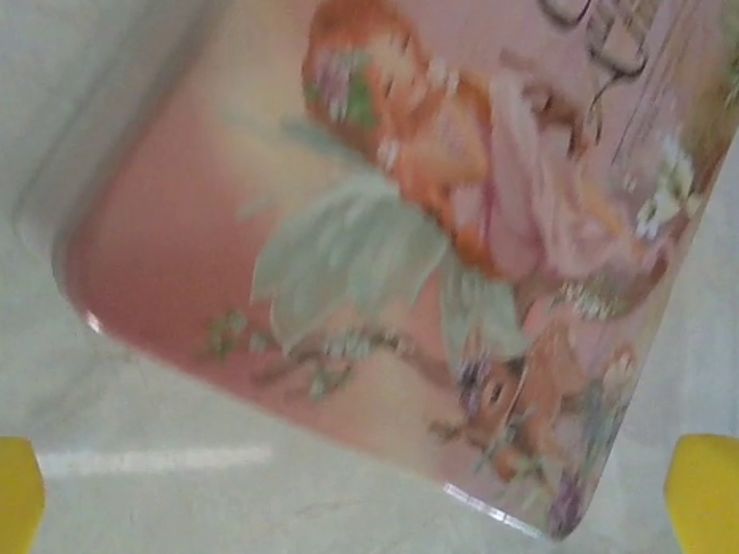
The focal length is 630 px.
Q: Need the left-right offset of the pink illustrated tin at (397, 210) wrt the fingertips. (in cm)
A: right: 1.0
Q: How far in front of the tool tip does the pink illustrated tin sit along the tool axis, ignoring sideways offset (cm)? Number only.
A: 6.1
Q: In the robot's wrist image, does the tool tip move up or down to aim at the pink illustrated tin?
A: up
